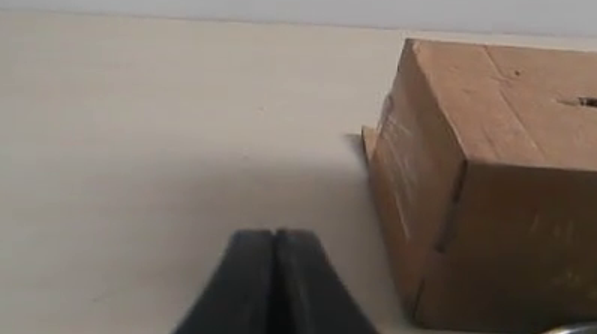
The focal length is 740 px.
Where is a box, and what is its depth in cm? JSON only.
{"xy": [557, 187], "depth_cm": 33.6}
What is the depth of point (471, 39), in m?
0.713
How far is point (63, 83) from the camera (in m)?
0.563
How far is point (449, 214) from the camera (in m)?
0.344
